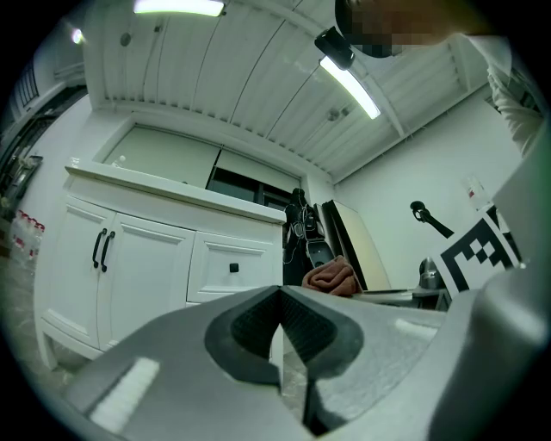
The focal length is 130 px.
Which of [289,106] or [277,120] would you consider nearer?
[289,106]

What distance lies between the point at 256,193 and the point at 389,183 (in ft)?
8.164

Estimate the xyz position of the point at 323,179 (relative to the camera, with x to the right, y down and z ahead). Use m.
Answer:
(1.090, -0.974, 2.857)

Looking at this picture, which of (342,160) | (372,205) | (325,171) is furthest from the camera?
(325,171)

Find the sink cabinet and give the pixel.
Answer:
(146,257)

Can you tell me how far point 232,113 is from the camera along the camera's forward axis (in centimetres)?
175.6

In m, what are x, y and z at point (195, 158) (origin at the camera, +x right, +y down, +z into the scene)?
(-1.288, -0.999, 1.733)

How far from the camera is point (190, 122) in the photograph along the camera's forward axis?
1611mm

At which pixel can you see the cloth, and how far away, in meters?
(332, 276), 0.147 meters

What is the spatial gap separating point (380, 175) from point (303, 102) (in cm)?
196.1

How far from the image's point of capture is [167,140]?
1.555 meters

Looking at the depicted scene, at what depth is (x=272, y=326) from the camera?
0.092 meters

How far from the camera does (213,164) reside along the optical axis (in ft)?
6.146

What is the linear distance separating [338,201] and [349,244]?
4.853 ft

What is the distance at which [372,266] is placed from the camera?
63.32 inches

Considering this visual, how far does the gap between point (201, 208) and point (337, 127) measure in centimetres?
249.6

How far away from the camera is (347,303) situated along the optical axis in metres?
0.069

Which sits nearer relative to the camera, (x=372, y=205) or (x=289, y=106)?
(x=289, y=106)

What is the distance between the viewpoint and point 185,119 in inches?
60.66
